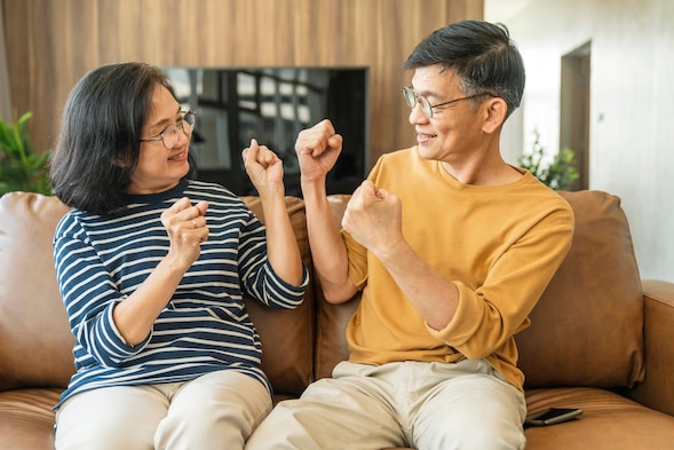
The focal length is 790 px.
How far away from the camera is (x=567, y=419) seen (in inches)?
65.1

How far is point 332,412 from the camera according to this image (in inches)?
61.5

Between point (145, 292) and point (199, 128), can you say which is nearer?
point (145, 292)

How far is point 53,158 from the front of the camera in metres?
1.77

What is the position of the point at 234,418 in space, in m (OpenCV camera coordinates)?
(-0.19, 0.36, 1.47)

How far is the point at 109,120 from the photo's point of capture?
5.40 feet

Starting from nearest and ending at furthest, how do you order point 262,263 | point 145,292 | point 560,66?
point 145,292 → point 262,263 → point 560,66

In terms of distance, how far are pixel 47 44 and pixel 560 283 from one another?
4213mm

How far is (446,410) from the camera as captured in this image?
1.52m

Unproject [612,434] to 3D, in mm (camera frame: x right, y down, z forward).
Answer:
(541, 411, 1553)

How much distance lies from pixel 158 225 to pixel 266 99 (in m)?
3.36

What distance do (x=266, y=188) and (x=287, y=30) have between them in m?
3.54

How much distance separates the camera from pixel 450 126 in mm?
1696

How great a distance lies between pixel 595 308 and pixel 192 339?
0.94m

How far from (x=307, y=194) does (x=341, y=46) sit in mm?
3516

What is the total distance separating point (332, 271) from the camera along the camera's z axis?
70.3 inches

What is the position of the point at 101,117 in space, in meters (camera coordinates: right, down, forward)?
(-0.50, -0.23, 1.65)

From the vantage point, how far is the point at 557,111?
8.05 metres

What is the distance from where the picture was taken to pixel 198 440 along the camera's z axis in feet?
4.57

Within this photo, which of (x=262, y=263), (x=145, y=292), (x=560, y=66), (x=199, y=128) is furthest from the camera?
(x=560, y=66)

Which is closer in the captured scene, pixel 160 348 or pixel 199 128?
pixel 160 348

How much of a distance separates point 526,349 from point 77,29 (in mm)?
4166

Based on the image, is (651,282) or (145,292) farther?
(651,282)
